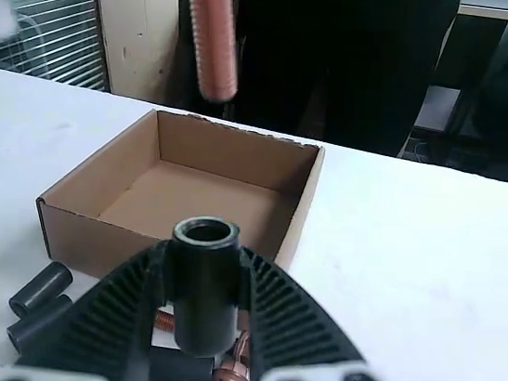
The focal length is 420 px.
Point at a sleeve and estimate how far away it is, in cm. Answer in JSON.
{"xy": [206, 282], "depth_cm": 11.8}
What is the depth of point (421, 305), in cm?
27.5
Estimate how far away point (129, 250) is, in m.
0.247
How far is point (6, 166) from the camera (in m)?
0.372
